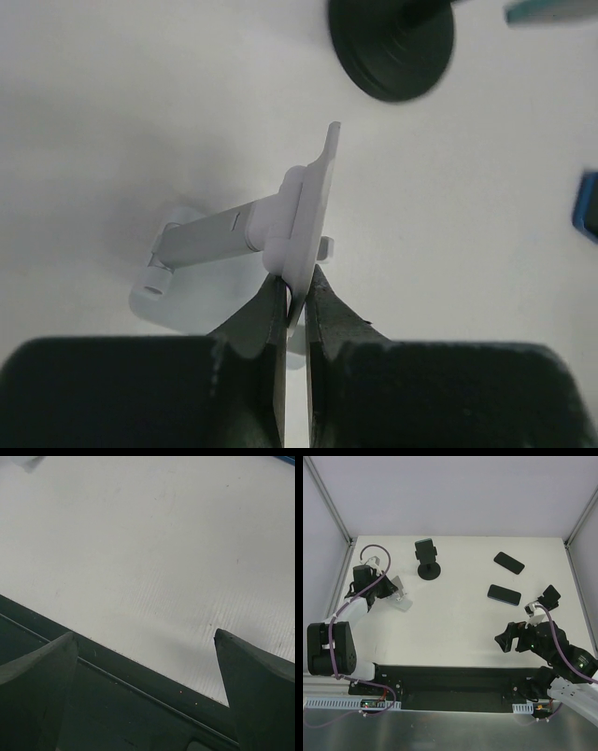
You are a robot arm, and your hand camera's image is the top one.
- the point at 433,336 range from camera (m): 0.314
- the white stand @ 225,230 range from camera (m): 0.154
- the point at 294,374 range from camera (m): 0.252
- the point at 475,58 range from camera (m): 0.319
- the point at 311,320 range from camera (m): 0.089
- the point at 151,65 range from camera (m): 0.200
